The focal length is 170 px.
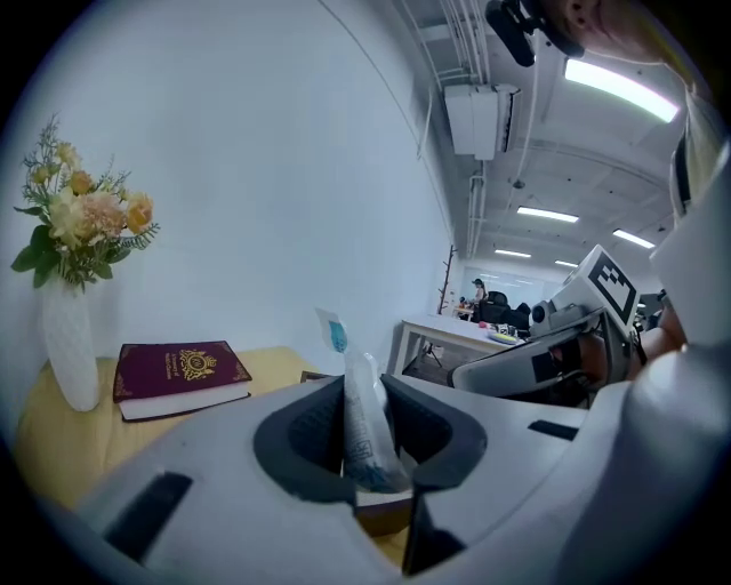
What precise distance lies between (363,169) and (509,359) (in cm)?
78.5

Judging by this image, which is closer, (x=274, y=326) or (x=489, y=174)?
(x=274, y=326)

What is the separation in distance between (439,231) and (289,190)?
191.5 cm

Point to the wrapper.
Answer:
[366, 426]

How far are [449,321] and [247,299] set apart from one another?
1.518m

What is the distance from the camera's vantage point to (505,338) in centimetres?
89.0

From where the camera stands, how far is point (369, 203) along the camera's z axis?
714 mm

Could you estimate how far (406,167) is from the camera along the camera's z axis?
95.8 centimetres

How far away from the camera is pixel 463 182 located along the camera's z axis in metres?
2.382

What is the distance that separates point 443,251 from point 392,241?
170.9cm

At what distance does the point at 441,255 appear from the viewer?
2.221 m

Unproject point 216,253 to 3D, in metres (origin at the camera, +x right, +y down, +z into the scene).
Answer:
(-0.317, -0.081, 0.293)

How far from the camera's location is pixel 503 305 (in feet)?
6.076

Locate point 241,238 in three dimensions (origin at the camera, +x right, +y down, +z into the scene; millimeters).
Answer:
(-284, -121, 333)

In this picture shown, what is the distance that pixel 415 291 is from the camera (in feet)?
4.753

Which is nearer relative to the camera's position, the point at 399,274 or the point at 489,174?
the point at 399,274

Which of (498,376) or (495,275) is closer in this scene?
(498,376)

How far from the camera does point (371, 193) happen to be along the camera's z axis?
28.07 inches
